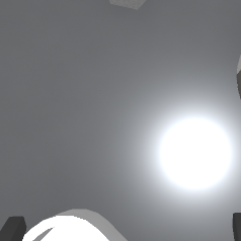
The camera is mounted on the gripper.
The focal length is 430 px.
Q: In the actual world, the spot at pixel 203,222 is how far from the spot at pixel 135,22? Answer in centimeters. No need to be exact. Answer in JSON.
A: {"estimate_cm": 11}
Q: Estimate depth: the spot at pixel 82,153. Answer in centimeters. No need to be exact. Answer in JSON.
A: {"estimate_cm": 23}
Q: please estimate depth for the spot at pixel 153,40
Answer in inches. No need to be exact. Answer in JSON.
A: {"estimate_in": 9}
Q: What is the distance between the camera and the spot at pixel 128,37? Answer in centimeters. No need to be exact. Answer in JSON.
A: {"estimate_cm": 23}
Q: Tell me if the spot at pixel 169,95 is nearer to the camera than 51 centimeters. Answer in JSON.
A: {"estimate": true}
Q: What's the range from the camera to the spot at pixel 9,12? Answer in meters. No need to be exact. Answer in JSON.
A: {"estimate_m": 0.24}
